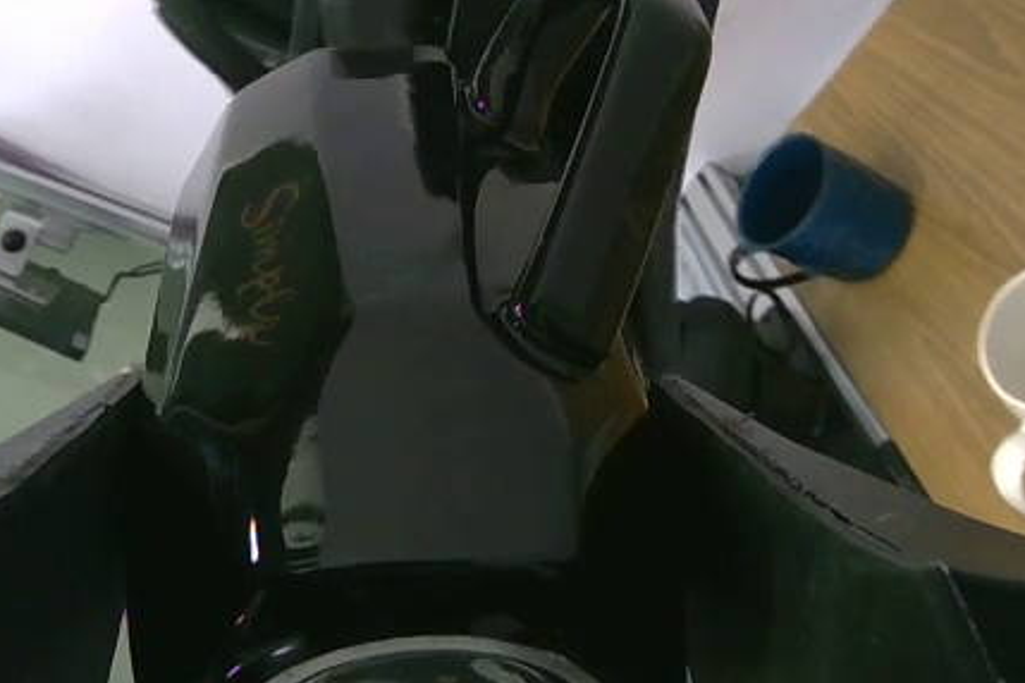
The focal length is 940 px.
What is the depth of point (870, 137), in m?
0.72
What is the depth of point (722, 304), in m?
0.63
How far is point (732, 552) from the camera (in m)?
0.11
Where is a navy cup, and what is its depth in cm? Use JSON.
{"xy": [815, 208], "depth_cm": 62.3}
